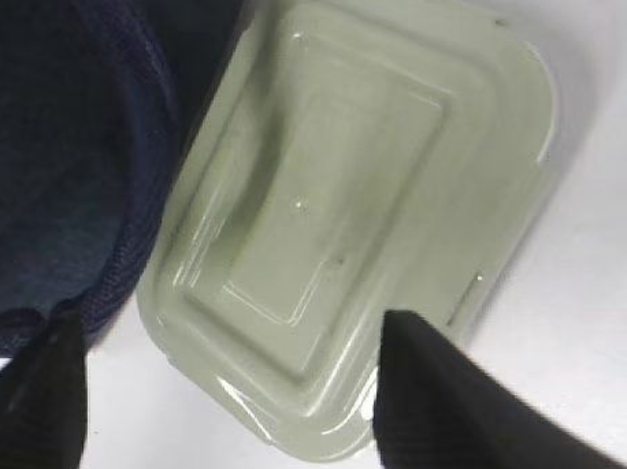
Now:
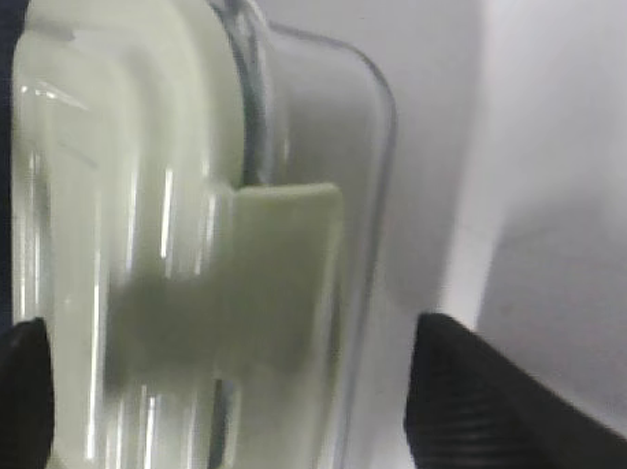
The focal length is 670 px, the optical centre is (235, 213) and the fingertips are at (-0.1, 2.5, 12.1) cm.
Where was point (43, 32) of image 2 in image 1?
[350, 14]
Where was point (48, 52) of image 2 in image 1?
[361, 31]
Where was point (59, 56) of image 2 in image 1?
[380, 40]
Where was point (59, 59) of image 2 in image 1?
[380, 42]
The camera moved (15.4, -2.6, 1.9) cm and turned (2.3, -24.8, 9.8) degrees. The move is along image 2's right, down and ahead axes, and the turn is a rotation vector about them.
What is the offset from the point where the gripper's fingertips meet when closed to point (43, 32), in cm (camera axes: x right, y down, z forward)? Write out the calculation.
Same point in image 1: (350, 14)
Lens distortion: small
Without the rotation = (350, 14) rotated by (-2.3, 24.8, -9.8) degrees = (647, -37)
Disparity in x = 647 - 43 = 604 px
Pixels from centre = 647 - 235 = 412 px
Depth = (focal length · move right - pixels from centre · move ahead) / disparity = (670 · 15.4 - 412 · 1.9) / 604 = (10318 - 782.8) / 604 = 9535.2 / 604 = 15.8 cm
Right of the camera = (x - centre x) · depth / focal length = (43 - 235) · 15.8 / 670 = -4.5 cm
Down from the camera = (y - centre y) · depth / focal length = (32 - 213) · 15.8 / 670 = -4.3 cm
Offset = (right, down, depth) - fingertips = (-4.5, -4.3, 15.8) - (-0.1, 2.5, 12.1) = (-4.4, -6.8, 3.7) cm
Is that point where the fingertips would close? no
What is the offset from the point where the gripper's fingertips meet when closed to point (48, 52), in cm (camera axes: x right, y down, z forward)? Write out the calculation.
Same point in image 1: (361, 31)
Lens distortion: small
Without the rotation = (361, 31) rotated by (-2.3, 24.8, -9.8) degrees = (666, -22)
Disparity in x = 666 - 48 = 618 px
Pixels from centre = 666 - 235 = 431 px
Depth = (focal length · move right - pixels from centre · move ahead) / disparity = (670 · 15.4 - 431 · 1.9) / 618 = (10318 - 818.9) / 618 = 9499.1 / 618 = 15.4 cm
Right of the camera = (x - centre x) · depth / focal length = (48 - 235) · 15.4 / 670 = -4.3 cm
Down from the camera = (y - centre y) · depth / focal length = (52 - 213) · 15.4 / 670 = -3.7 cm
Offset = (right, down, depth) - fingertips = (-4.3, -3.7, 15.4) - (-0.1, 2.5, 12.1) = (-4.2, -6.2, 3.3) cm
Is that point where the fingertips would close? no
